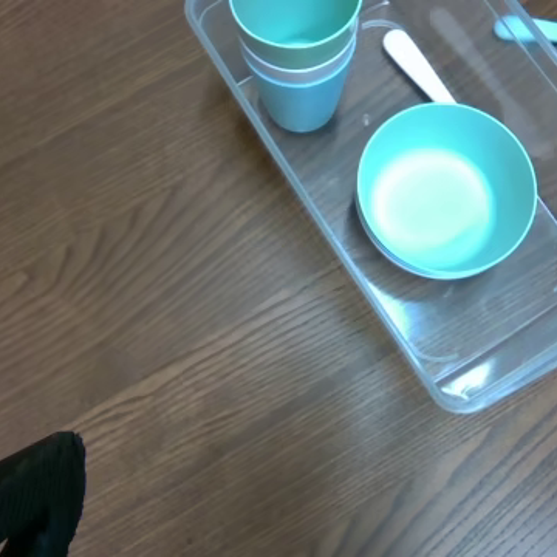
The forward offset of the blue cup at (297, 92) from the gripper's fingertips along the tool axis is 27.5 cm.
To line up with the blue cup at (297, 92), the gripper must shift left.
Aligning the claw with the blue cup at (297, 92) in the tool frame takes 2.3 cm to the left and 3.9 cm up.
